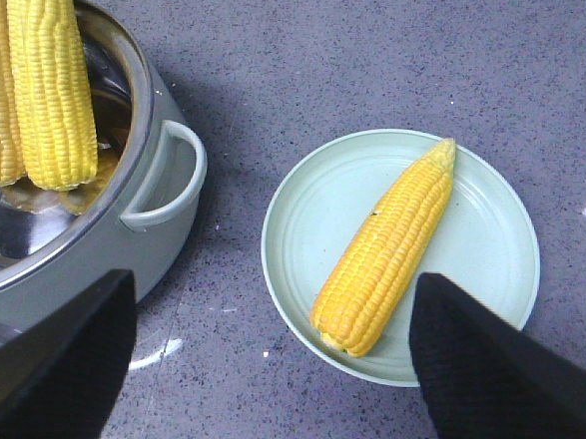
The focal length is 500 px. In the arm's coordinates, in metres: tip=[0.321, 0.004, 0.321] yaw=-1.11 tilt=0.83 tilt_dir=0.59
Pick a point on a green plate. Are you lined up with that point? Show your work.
Green plate: at (484, 246)
Spot straight below the gripper: (324, 387)
Gap right in the picture ≈ 0.122 m
Gap up in the picture ≈ 0.096 m
Picture right, in the arm's axes = (cos(yaw), sin(yaw)) = (cos(-1.11), sin(-1.11)) = (0.445, -0.896)
Picture up, in the arm's axes = (-sin(yaw), cos(yaw)) = (0.896, 0.445)
Move = gap right · picture right + gap up · picture up = 0.122 · (0.445, -0.896) + 0.096 · (0.896, 0.445) = (0.140, -0.067) m
Goal = tip + move = (0.321, 0.004) + (0.140, -0.067) = (0.461, -0.063) m
Distance to move = √(0.140² + (-0.067)²) = 0.155 m
Lined up (within 0.02 m)? 0.155 ≥ 0.02, so no
